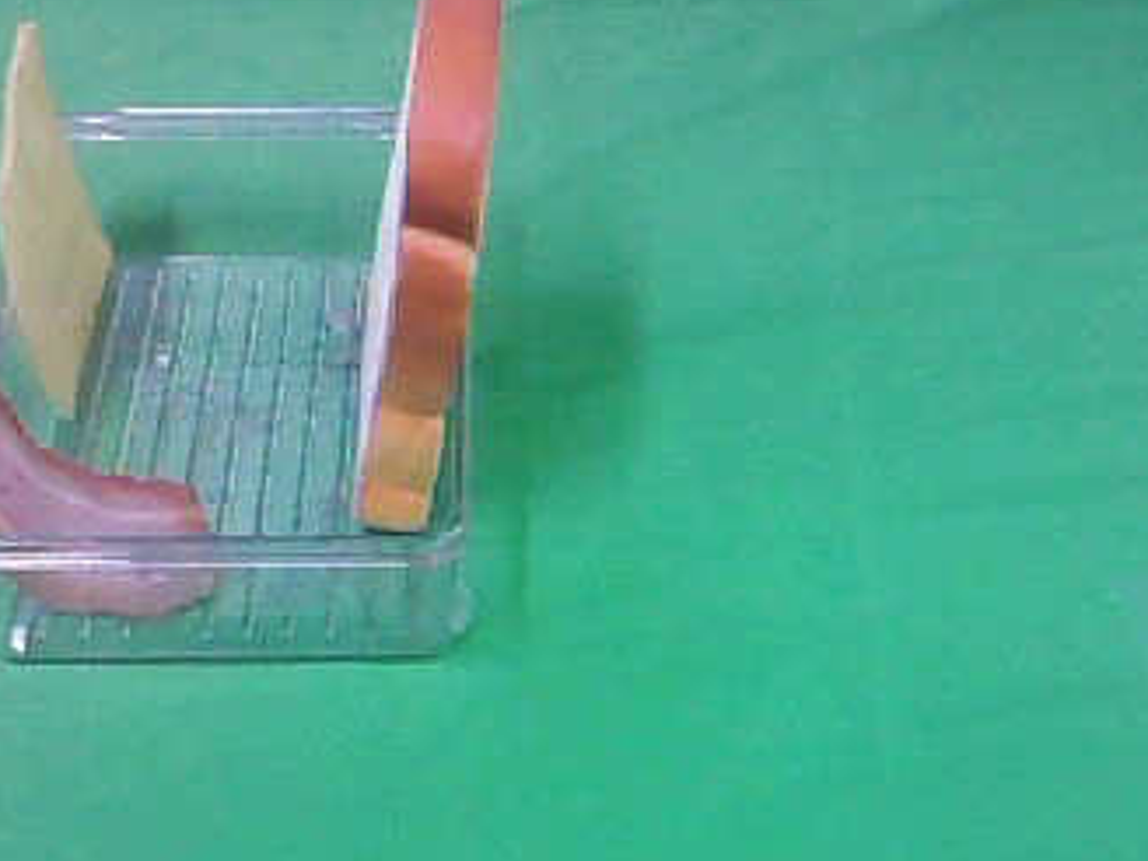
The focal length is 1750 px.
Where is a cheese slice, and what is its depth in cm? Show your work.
Location: (54, 250)
Edges: (14, 42), (79, 371)
Apparent span = sqrt((79 - 14)^2 + (371 - 42)^2) = 335 px
Real span ≈ 9.3 cm
Distance from the camera = focal length * real span / apparent span = 1750 * 9.3 / 335 = 48.6 cm
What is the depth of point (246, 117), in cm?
55.3
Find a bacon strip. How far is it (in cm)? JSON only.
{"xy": [15, 491], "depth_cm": 44.9}
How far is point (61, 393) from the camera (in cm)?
51.6
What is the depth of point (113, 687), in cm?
45.9
